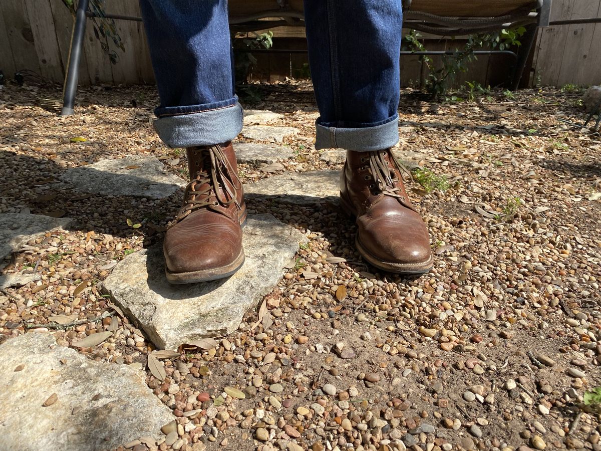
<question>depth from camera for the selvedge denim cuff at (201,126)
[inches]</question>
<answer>37.5 inches, roughly.</answer>
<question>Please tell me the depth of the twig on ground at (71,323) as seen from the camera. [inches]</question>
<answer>It's roughly 34.4 inches from the lens.</answer>
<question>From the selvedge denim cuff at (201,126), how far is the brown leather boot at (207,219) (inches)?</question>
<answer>Approximately 5.4 inches.</answer>
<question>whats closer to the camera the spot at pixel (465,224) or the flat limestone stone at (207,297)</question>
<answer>the flat limestone stone at (207,297)</answer>
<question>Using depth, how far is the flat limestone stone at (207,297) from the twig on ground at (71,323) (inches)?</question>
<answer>Straight line: 7.2 inches.</answer>
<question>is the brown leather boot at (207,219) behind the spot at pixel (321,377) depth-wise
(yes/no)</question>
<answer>yes</answer>
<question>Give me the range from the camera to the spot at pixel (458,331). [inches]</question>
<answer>Depth: 34.7 inches.</answer>
